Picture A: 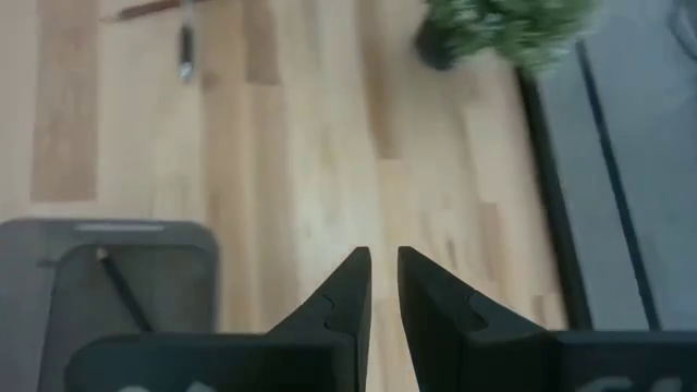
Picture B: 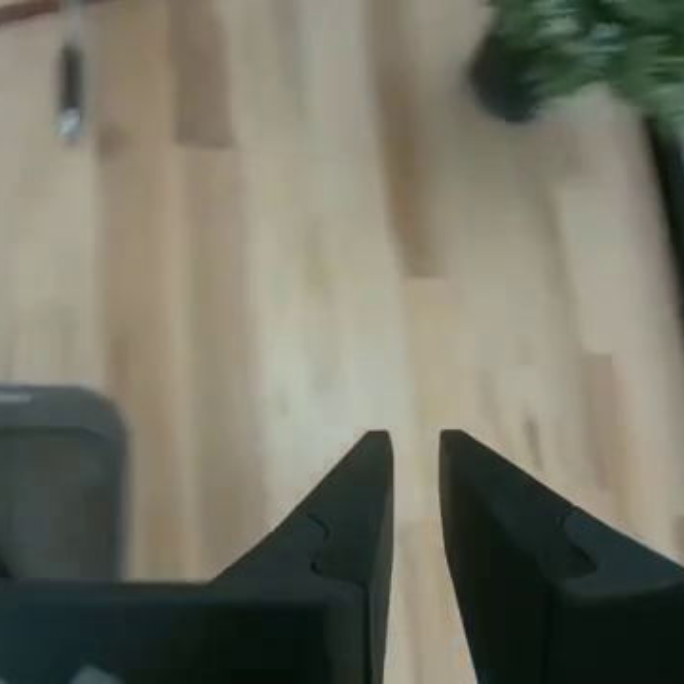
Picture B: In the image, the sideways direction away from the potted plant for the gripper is left.
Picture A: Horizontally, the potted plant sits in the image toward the right.
